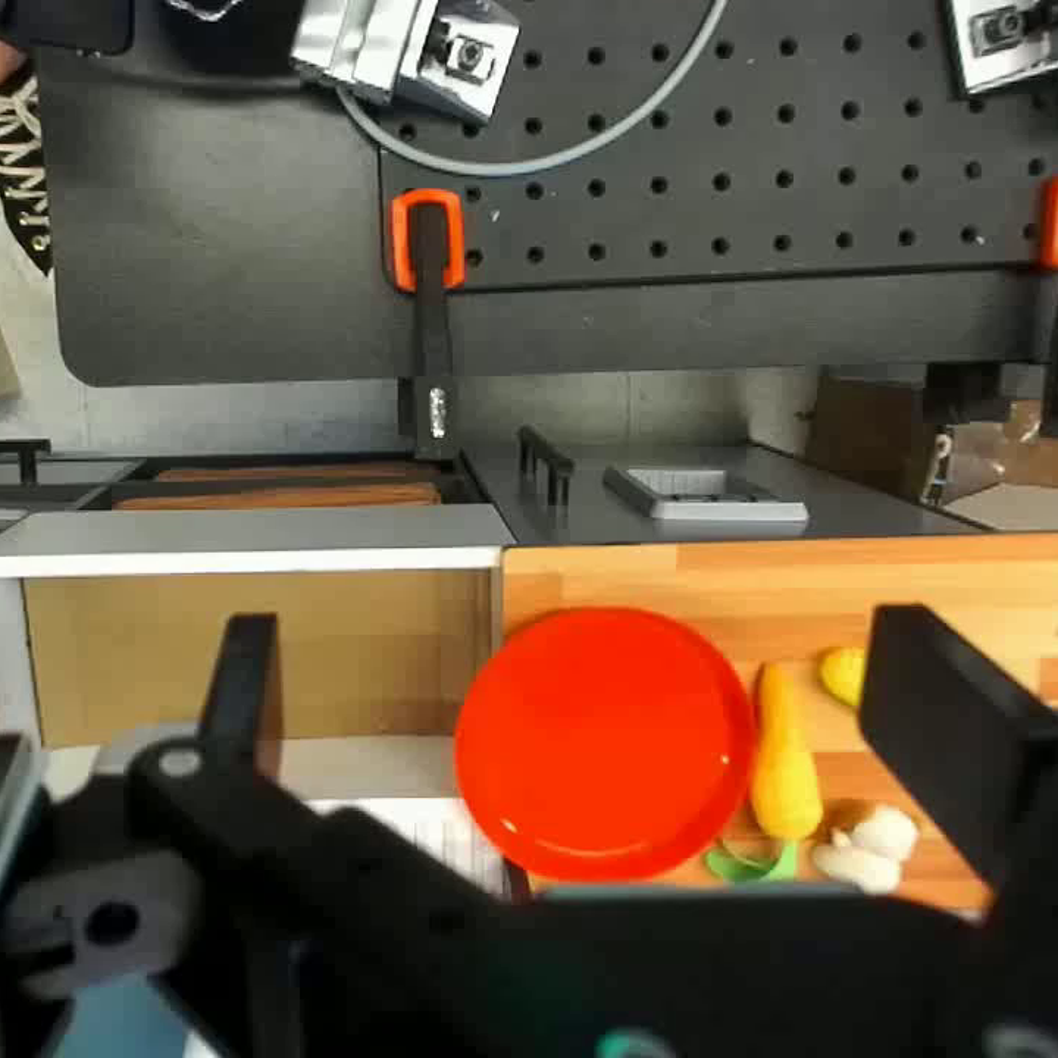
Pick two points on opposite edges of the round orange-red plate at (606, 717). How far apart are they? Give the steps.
True size ≈ 18.5 cm
Opposite edges: (456, 745), (753, 745)
Apparent size = 753 - 456 = 297 px
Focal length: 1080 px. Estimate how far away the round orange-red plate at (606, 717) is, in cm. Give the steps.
Depth = focal length × true size / apparent size = 1080 × 18.5 / 297 = 67.3 cm
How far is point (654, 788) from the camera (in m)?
0.69
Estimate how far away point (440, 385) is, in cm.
45.8
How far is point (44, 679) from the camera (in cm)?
77.7
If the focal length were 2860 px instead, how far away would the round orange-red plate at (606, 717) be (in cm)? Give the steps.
Depth = focal length × true size / apparent size = 2860 × 18.5 / 297 = 178.1 cm
